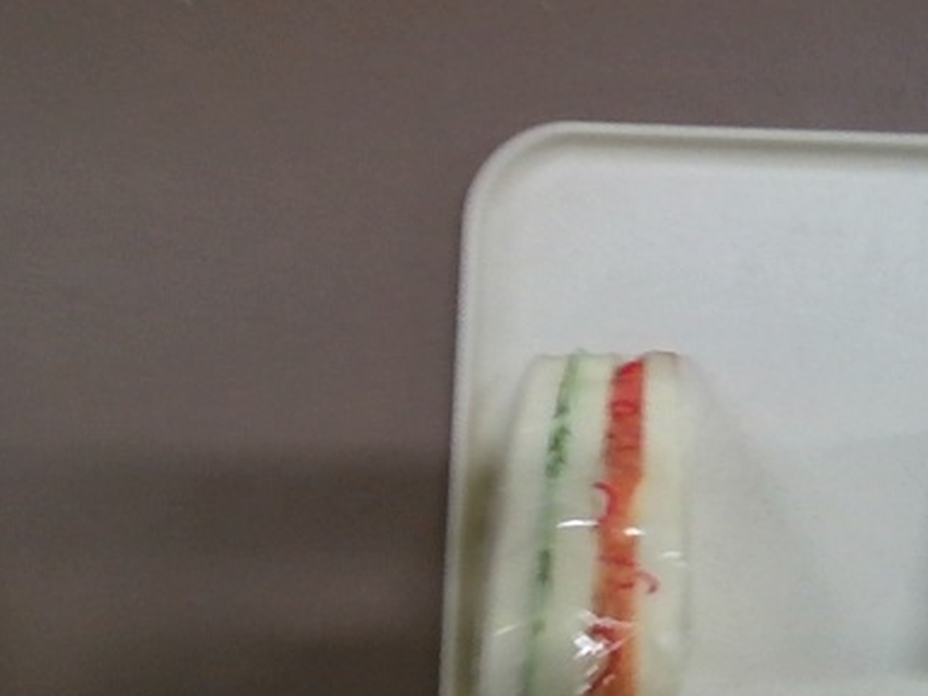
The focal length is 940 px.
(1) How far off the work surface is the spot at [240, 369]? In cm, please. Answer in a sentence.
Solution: It's 0 cm up.
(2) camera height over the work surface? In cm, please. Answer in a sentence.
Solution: It's 31 cm up.
